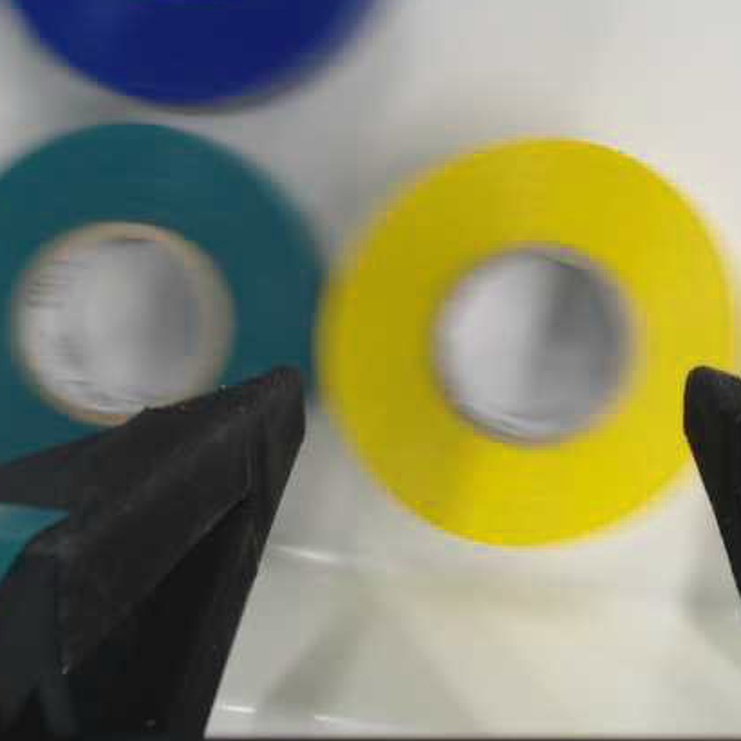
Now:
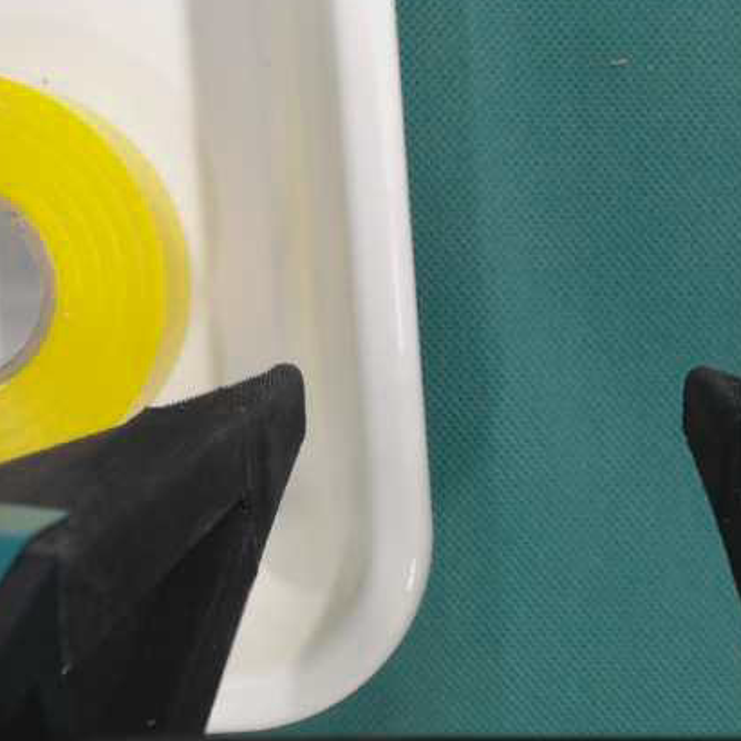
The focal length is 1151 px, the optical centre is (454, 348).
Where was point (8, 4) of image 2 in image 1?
[608, 75]
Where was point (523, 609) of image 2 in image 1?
out of view
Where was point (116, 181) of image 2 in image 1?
[714, 280]
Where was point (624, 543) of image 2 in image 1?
out of view
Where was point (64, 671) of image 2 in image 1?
on the gripper
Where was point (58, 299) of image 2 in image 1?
[632, 379]
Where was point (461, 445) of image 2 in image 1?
out of view
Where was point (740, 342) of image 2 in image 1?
out of view
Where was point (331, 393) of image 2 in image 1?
out of view
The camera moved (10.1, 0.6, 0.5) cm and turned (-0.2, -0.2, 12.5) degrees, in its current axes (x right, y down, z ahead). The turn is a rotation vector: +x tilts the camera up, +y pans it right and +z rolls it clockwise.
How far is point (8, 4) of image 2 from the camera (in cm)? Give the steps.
Same point in image 1: (608, 75)
Lens distortion: small
With the camera's turn undone = (608, 75) rotated by (0.2, 0.2, -12.5) degrees = (549, 43)
Disparity in x = 549 - 8 = 541 px
Pixels from centre = 549 - 454 = 95 px
Depth = (focal length * move right - pixels from centre * move ahead) / disparity = (1151 * 10.1 - 95 * 0.5) / 541 = (11625.1 - 47.5) / 541 = 11577.6 / 541 = 21.4 cm
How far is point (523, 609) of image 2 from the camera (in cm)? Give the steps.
Same point in image 1: out of view, so can't triangulate
Estimated depth ~ 22.4 cm
